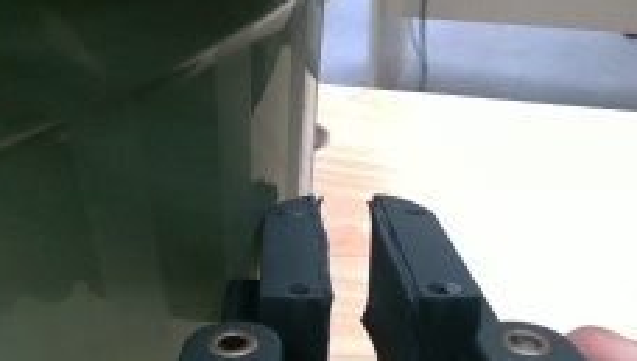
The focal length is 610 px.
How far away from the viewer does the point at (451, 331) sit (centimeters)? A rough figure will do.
8 centimeters
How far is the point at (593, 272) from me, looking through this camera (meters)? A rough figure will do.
0.29 meters
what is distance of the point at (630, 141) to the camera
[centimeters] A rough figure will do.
39 centimeters
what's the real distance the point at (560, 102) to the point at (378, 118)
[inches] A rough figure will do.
67 inches
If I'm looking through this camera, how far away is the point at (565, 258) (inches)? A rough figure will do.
12 inches
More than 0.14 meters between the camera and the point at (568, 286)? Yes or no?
yes
